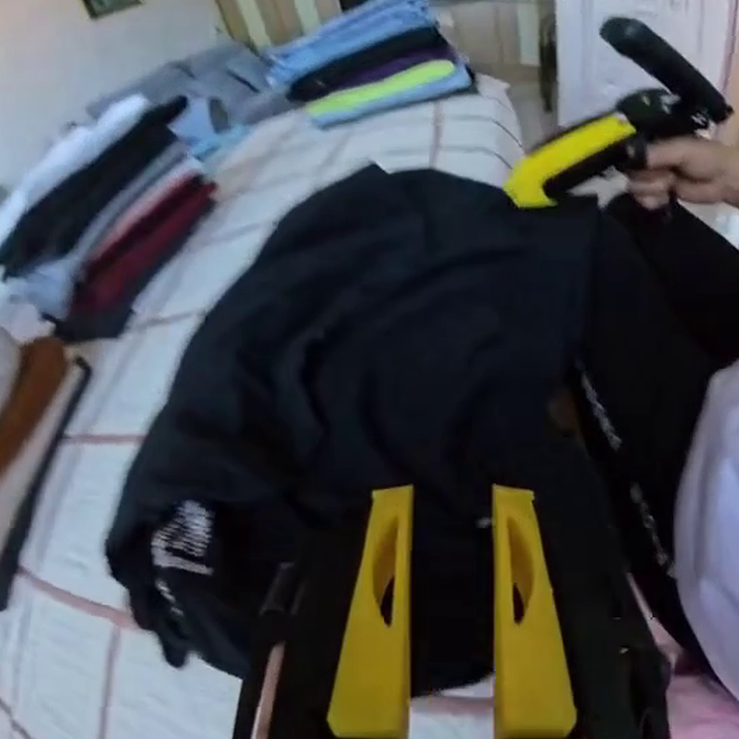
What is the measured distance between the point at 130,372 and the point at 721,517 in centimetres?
79.8

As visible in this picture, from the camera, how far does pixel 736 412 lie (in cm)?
25.3

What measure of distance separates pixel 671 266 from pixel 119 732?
3.043 feet

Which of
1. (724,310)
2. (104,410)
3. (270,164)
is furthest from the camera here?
(270,164)

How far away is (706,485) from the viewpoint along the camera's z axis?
250 millimetres

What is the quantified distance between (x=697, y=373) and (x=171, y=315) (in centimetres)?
78.8

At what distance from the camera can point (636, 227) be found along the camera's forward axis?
53.2 cm

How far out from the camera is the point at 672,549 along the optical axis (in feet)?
0.919

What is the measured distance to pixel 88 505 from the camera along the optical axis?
468mm

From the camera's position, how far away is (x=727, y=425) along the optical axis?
25.6cm

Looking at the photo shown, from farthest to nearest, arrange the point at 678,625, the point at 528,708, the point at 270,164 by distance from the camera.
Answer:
the point at 270,164 → the point at 678,625 → the point at 528,708

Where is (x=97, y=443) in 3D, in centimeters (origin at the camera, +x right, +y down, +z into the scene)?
(-42.7, 8.1, 53.8)

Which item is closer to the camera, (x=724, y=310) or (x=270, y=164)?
(x=724, y=310)

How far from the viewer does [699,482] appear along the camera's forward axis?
0.262 metres

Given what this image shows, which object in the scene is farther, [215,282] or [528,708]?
[215,282]

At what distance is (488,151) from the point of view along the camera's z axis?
0.757 metres

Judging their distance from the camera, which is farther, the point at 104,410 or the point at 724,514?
the point at 104,410

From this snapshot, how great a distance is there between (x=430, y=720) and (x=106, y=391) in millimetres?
679

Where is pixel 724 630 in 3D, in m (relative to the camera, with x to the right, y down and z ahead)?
(0.294, 0.192, 0.183)

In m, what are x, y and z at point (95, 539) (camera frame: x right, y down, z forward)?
(-0.375, 0.190, 0.427)

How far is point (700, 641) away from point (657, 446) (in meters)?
0.208

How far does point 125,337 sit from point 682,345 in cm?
89.0

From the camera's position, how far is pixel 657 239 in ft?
1.659
